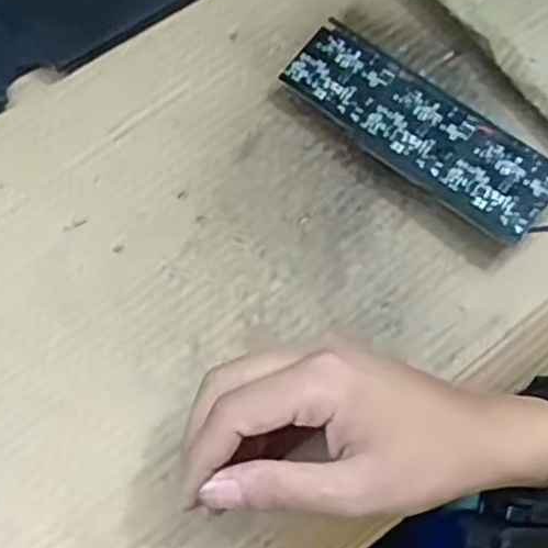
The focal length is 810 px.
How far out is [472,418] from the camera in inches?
13.25

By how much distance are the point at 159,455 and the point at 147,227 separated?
120 mm

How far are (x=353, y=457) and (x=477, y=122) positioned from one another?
193 millimetres

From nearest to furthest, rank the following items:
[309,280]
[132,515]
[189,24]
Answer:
[132,515] → [309,280] → [189,24]

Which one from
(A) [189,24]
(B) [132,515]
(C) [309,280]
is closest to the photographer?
(B) [132,515]

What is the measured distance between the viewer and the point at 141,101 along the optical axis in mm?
456

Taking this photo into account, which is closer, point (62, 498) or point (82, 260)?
point (62, 498)

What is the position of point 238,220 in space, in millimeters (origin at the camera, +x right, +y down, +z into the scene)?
(-18, -28, 427)

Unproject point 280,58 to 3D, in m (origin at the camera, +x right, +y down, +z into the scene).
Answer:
(0.004, -0.118, 0.459)

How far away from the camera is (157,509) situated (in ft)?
1.243

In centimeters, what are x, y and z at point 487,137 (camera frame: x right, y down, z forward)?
(10.9, -6.9, 41.3)

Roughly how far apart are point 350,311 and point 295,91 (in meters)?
0.125

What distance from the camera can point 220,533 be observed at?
14.83 inches

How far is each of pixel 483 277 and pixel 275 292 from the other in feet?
0.351

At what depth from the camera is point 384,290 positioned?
411mm

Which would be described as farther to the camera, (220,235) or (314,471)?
(220,235)

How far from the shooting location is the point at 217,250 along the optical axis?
423mm

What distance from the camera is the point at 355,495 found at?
0.317 meters

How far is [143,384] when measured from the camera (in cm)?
39.9

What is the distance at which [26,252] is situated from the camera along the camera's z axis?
425 mm

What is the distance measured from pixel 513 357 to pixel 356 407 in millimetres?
123

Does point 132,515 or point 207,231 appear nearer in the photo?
point 132,515

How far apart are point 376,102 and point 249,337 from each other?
0.140 meters
